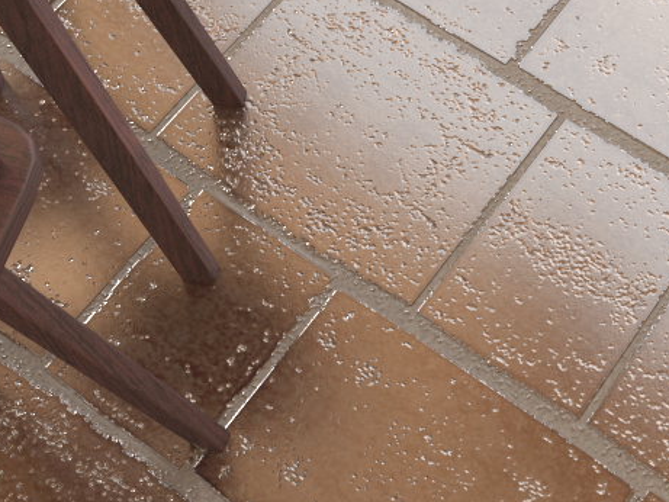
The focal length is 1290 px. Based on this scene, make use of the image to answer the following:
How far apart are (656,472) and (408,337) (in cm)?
41

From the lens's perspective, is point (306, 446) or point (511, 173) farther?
point (511, 173)

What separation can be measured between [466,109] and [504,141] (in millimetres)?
84

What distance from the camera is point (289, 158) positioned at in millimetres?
2058

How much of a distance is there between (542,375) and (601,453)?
142 mm

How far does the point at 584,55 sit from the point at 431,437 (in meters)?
0.69

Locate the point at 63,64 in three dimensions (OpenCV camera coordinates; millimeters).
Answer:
(-309, -215, 1512)

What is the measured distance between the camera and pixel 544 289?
75.8 inches

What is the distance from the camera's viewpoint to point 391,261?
197 cm

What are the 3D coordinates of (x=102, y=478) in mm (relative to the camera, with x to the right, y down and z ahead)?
(-323, 318, 1884)

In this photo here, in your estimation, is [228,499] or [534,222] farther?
[534,222]

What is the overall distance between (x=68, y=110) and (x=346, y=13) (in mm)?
692

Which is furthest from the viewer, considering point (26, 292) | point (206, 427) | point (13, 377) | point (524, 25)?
point (524, 25)

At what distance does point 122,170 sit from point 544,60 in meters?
0.75

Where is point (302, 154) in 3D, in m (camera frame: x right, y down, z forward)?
(-0.05, -0.15, 2.06)

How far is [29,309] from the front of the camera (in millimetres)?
1336

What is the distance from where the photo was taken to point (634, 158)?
6.56 feet

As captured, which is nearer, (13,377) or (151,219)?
(151,219)

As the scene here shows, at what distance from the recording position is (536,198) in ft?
6.53

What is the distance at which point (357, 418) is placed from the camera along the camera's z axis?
6.16 feet

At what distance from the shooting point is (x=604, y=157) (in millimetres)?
2005

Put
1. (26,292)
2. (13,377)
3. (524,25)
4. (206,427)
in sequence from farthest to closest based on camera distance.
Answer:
(524,25) > (13,377) > (206,427) > (26,292)

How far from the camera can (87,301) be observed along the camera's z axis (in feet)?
6.54
